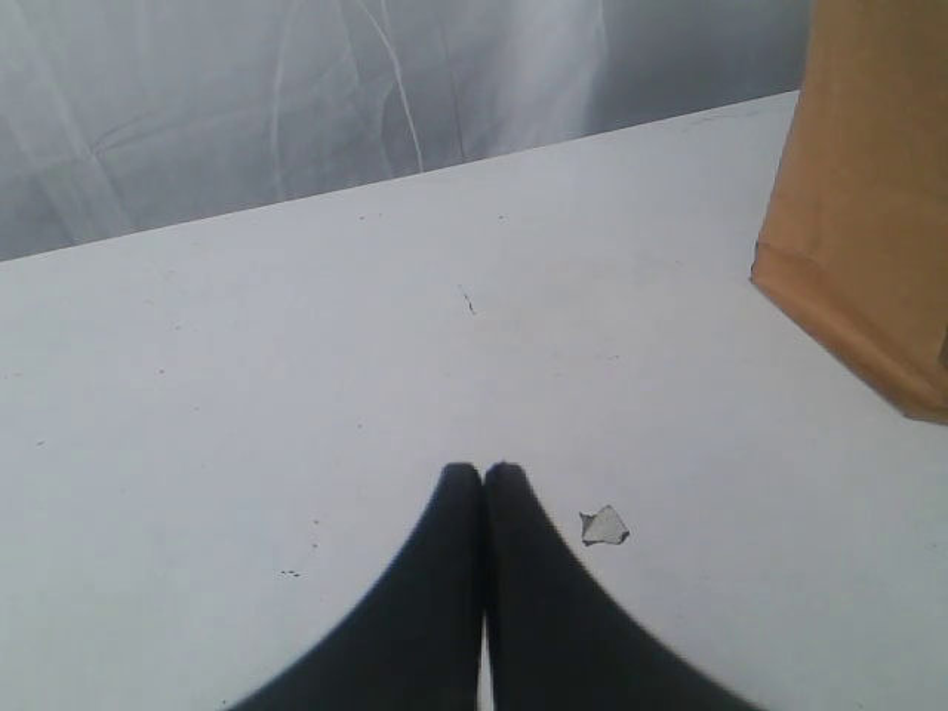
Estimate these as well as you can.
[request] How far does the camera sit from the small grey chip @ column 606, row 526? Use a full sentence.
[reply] The small grey chip @ column 606, row 526 sits 326 mm from the camera.
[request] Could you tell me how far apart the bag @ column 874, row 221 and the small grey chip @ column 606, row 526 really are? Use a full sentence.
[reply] Measured in 3D, the distance from the bag @ column 874, row 221 to the small grey chip @ column 606, row 526 is 186 mm.
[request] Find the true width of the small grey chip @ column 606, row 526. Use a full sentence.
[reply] The width of the small grey chip @ column 606, row 526 is 19 mm.
